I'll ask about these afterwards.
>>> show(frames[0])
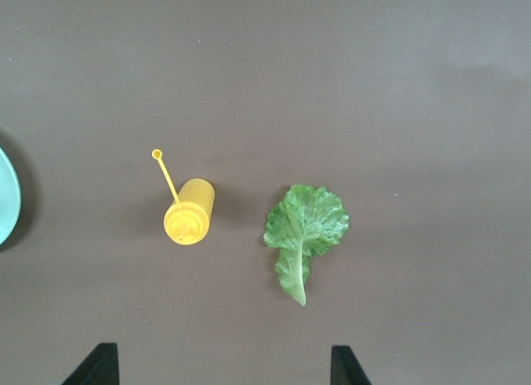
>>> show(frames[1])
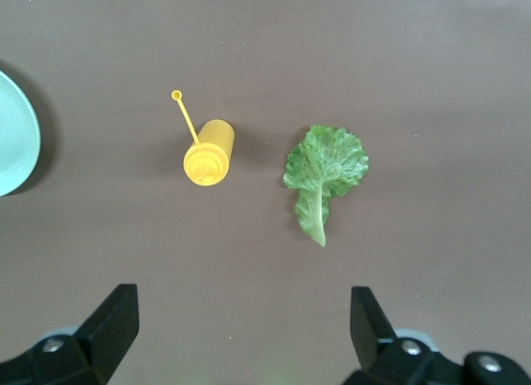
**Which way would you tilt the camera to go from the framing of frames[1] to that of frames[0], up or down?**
Up.

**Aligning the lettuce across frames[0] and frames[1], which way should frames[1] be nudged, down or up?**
Down.

